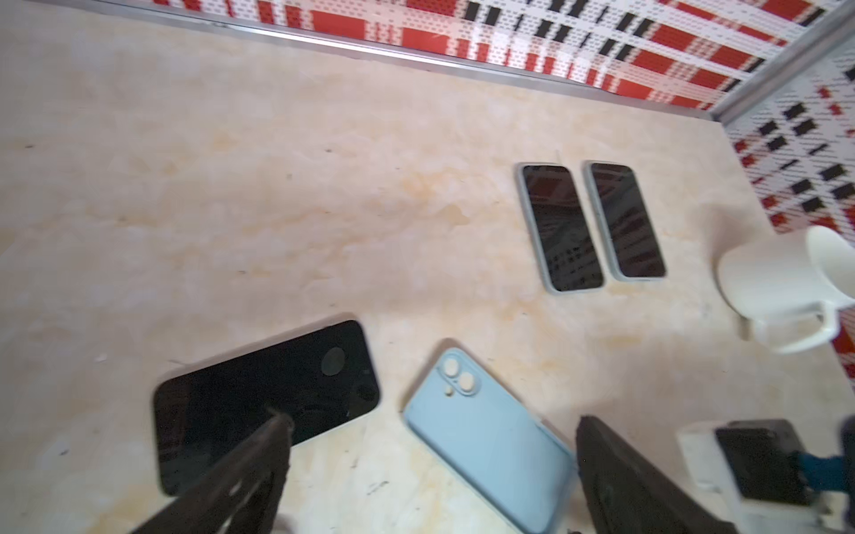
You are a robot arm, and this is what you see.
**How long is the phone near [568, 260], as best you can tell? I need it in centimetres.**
14.7

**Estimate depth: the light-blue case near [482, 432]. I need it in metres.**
0.254

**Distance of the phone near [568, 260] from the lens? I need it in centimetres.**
32.3

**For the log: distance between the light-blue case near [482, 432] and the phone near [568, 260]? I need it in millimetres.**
185

